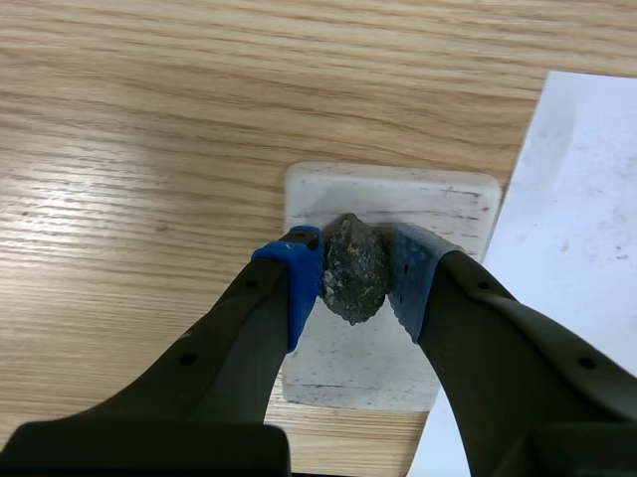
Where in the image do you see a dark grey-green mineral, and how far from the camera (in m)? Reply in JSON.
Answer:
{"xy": [353, 268], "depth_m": 0.126}

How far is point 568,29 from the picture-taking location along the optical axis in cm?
9.5

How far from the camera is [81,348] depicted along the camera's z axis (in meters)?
0.160

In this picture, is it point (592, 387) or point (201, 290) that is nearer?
point (592, 387)

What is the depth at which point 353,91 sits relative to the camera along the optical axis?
10.4 centimetres

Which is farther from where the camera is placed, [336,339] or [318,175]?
[336,339]

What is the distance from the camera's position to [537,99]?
0.341 feet

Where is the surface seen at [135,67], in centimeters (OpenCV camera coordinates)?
(-4.9, -4.7, 10.2)

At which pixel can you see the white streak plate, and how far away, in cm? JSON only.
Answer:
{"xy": [389, 349], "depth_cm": 13.9}

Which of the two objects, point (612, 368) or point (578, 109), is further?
point (578, 109)

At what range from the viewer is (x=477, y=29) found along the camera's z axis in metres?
0.096

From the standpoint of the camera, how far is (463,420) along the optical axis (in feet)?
0.339

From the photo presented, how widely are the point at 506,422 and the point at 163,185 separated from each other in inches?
4.39

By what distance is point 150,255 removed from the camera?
0.134 m

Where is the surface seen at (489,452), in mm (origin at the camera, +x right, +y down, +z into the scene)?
(39, 49, 91)

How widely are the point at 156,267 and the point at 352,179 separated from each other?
0.077 metres

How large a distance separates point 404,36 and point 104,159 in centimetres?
9.2

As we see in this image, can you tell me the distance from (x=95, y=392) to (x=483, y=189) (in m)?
0.181

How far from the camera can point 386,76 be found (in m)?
0.102
